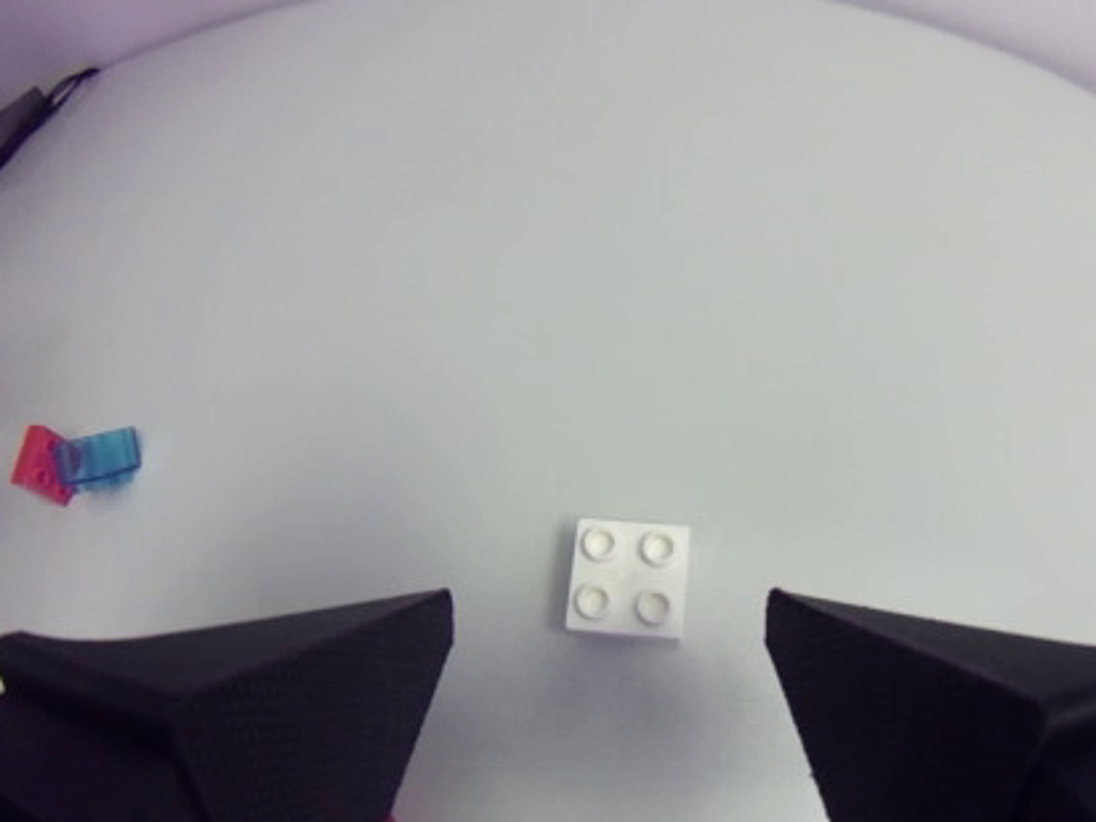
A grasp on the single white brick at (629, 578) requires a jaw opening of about 3 centimetres.
